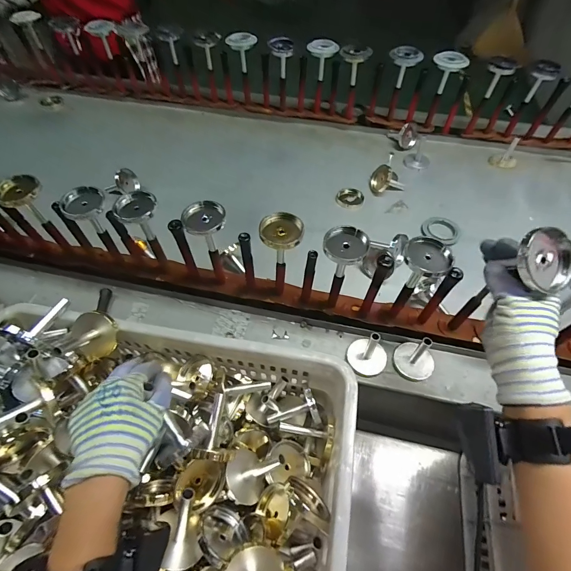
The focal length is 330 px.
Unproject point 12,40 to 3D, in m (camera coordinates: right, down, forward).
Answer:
(-0.918, -0.825, 1.097)

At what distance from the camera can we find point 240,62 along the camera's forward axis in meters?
0.89

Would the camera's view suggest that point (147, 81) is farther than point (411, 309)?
Yes

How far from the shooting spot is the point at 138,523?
0.34 m

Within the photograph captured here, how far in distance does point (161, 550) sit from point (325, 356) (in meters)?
0.27

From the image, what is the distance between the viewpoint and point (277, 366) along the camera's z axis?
48.1 centimetres

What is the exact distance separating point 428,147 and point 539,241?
66.3 centimetres

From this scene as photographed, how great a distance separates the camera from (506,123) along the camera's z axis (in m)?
0.86

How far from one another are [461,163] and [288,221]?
25.31 inches

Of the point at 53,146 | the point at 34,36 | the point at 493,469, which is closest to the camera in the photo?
the point at 493,469

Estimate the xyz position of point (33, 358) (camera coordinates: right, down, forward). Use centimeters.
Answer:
(-30.5, 8.8, 39.5)

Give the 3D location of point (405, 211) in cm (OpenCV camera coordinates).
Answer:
(28.0, -17.2, 76.1)

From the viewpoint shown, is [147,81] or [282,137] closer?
[282,137]

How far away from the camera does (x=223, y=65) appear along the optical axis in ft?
2.98

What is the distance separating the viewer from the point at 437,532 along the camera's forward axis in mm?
577

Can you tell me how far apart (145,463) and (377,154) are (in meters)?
0.86

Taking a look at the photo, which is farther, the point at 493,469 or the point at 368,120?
the point at 368,120

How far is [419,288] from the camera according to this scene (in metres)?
0.61

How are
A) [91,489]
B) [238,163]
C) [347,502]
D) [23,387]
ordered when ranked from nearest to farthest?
[91,489] < [347,502] < [23,387] < [238,163]

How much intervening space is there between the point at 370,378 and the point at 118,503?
1.230 ft

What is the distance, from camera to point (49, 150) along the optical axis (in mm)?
1187

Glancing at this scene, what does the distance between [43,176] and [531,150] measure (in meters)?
1.57

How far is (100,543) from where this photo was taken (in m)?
0.27
